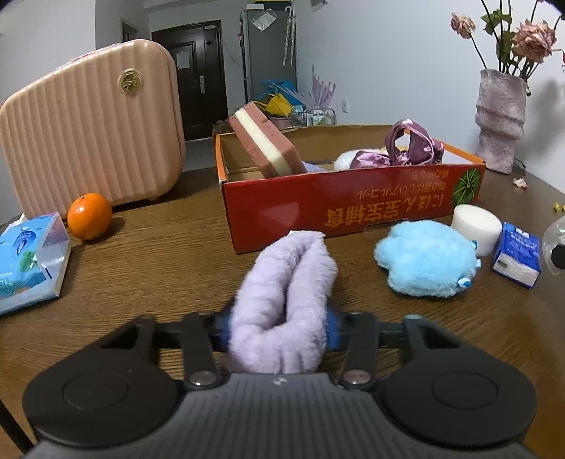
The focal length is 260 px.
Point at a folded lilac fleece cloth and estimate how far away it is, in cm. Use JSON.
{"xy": [283, 300], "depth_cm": 12.5}
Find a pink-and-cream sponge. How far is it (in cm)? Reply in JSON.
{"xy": [265, 141], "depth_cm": 21.0}
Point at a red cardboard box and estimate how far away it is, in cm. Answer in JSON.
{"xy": [353, 201], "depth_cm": 23.9}
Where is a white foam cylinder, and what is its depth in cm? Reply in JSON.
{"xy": [477, 226], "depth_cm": 20.9}
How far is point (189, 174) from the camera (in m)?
0.444
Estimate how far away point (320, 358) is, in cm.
10.3
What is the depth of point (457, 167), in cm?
24.8
